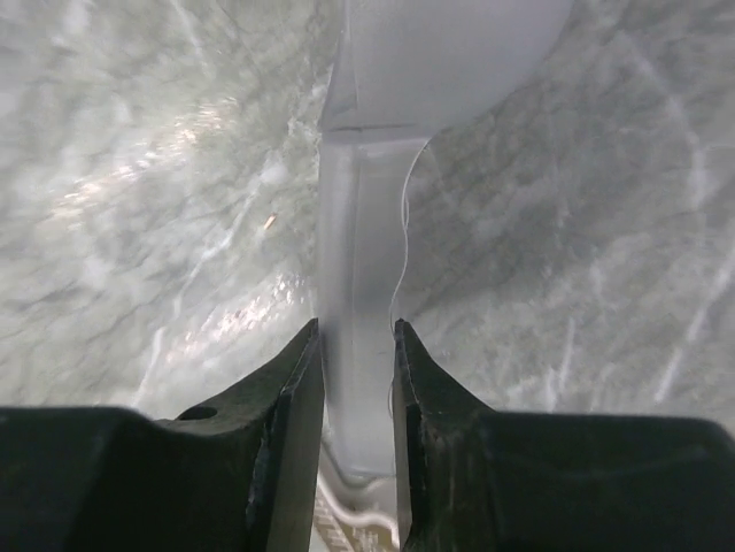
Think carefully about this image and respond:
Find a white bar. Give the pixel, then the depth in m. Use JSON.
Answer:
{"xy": [360, 230], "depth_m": 0.151}

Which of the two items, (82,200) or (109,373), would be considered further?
(109,373)

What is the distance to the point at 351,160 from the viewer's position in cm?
14.2

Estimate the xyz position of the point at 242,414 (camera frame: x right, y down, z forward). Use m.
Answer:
(-0.022, 0.023, 0.073)

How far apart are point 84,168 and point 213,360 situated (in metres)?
0.078

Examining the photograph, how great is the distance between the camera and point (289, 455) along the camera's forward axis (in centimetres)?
8.3

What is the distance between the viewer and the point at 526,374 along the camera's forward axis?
17.7 cm

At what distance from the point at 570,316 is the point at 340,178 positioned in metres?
0.098

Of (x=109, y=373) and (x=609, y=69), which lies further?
(x=109, y=373)

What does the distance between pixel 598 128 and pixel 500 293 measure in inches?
2.46

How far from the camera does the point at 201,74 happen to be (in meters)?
0.131

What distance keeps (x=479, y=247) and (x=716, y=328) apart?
101 mm

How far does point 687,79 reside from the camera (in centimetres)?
13.6

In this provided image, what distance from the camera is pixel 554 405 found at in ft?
0.601

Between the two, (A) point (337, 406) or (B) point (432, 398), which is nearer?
(B) point (432, 398)

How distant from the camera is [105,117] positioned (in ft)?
0.440

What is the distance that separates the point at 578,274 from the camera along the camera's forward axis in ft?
0.525

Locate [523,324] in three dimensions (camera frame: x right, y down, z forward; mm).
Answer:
(55, 19, 167)
